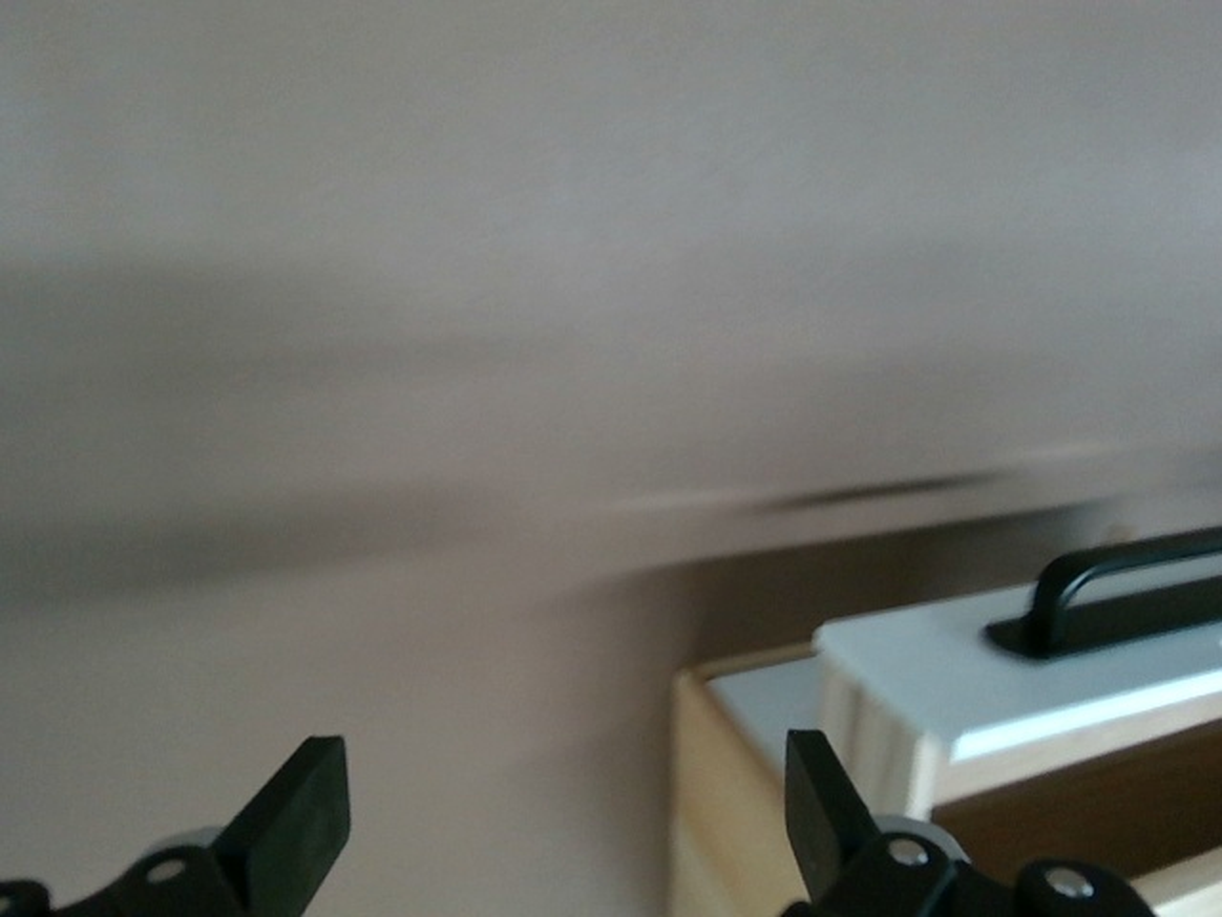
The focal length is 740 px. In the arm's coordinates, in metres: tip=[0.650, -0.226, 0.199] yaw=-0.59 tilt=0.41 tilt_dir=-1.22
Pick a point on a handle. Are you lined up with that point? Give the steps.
Handle: at (1131, 616)
Where the gripper would land: (451, 470)
Offset right in the image ~ 0.226 m
Offset up in the image ~ -0.032 m
Image right, in the arm's axes = (cos(yaw), sin(yaw)) = (cos(-0.59), sin(-0.59)) = (0.831, -0.556)
Image up, in the arm's axes = (-sin(yaw), cos(yaw)) = (0.556, 0.831)
Move = offset right * image right + offset up * image up = 0.226 * (0.831, -0.556) + (-0.032) * (0.556, 0.831) = (0.170, -0.152) m
Goal = tip + move = (0.650, -0.226) + (0.170, -0.152) = (0.820, -0.378) m
Length of the move = sqrt(0.170**2 + (-0.152)**2) = 0.228 m
Lined up (within 0.02 m)? 0.228 >= 0.02, so no
